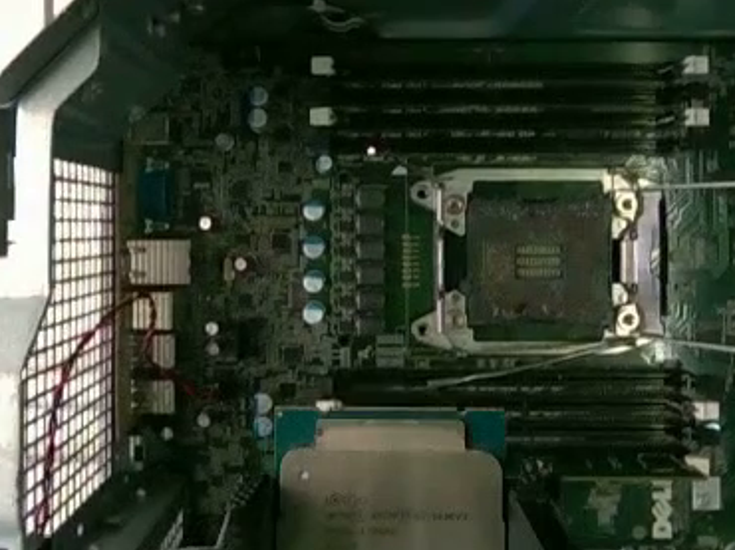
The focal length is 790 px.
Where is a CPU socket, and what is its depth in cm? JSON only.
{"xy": [547, 253], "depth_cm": 32.2}
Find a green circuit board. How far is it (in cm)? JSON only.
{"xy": [291, 169], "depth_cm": 32.6}
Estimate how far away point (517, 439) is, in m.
0.318
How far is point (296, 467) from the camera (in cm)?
15.0
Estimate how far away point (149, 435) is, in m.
0.318
